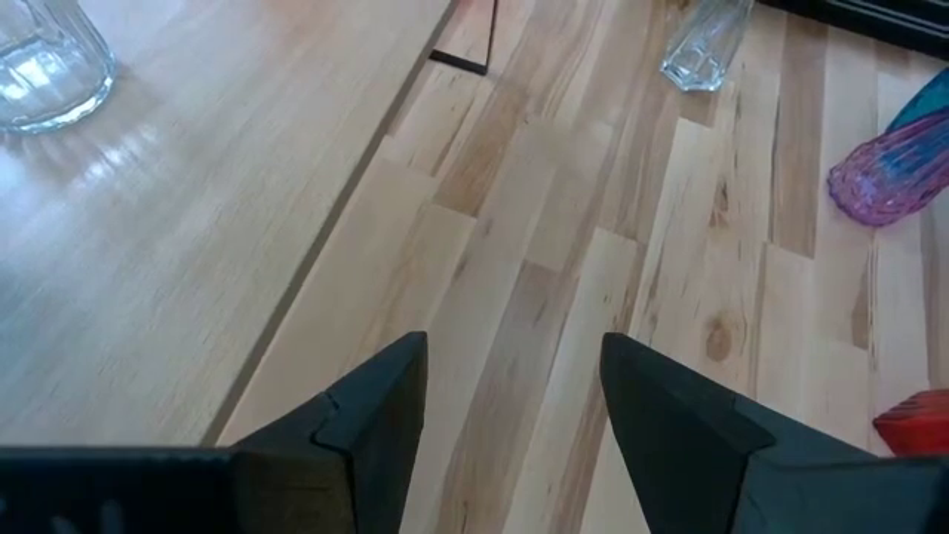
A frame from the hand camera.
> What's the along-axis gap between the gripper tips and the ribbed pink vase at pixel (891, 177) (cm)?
28.5 cm.
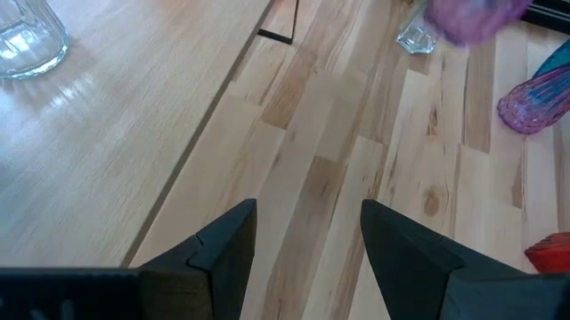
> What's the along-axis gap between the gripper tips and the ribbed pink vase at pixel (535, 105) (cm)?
28.5 cm.
